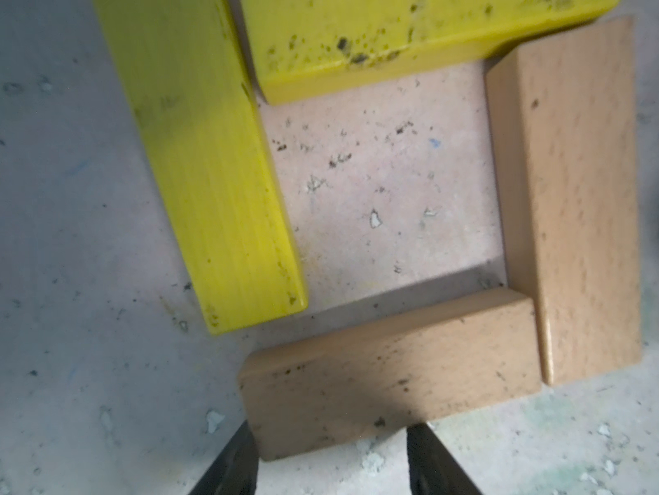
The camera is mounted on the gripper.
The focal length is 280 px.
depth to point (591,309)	7.8 centimetres
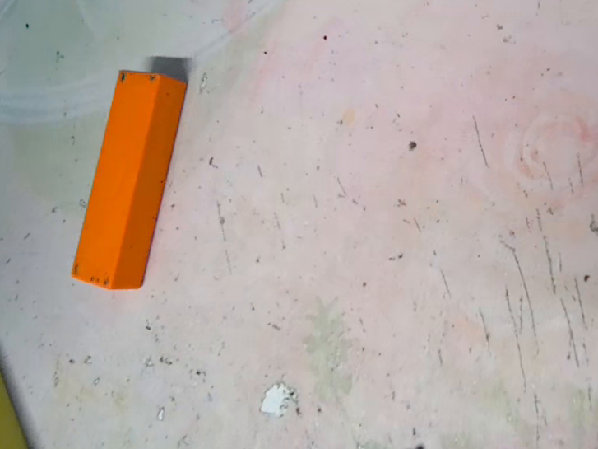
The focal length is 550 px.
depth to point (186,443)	26.8 centimetres
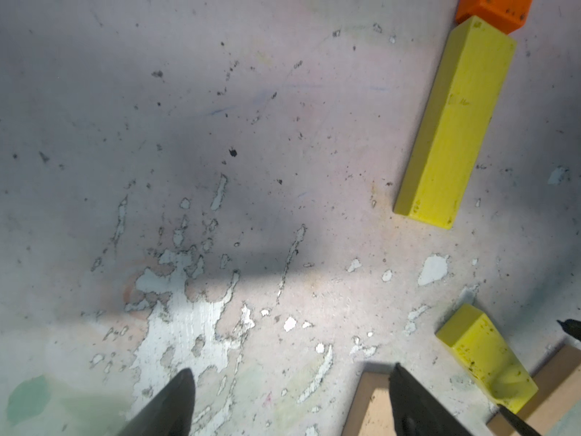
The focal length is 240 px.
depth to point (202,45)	10.7 centimetres
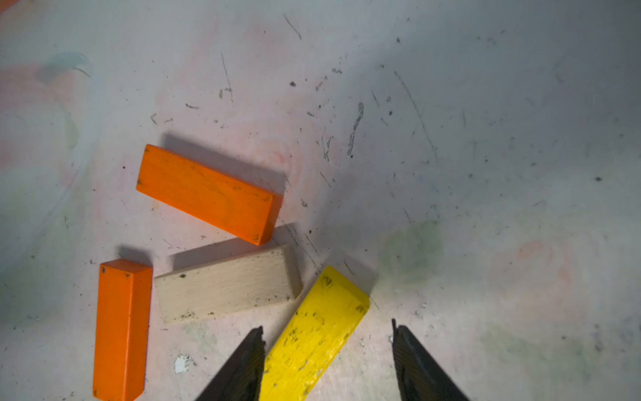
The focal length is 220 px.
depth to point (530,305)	11.0 centimetres
